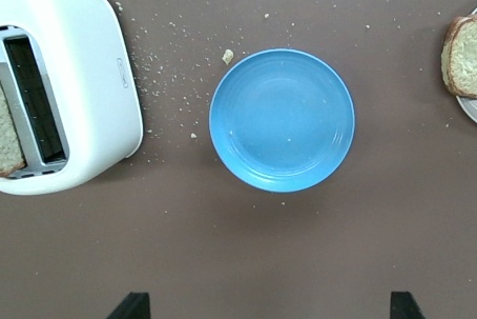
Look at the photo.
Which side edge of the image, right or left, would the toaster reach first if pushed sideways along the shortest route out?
Left

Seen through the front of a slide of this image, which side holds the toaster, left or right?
Left

